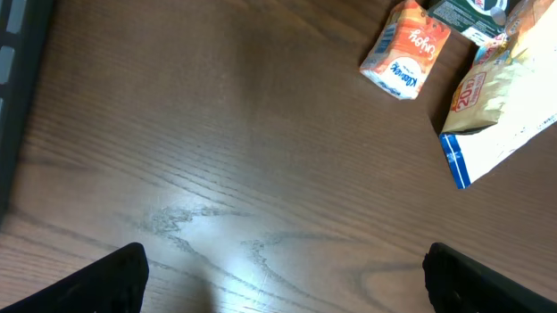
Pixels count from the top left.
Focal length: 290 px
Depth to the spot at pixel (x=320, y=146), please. about 283 millimetres
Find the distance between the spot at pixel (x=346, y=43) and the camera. about 272 millimetres
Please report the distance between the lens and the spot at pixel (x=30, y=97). about 243 millimetres
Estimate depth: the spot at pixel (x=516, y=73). about 245 millimetres
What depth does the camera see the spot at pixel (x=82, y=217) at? about 263 millimetres
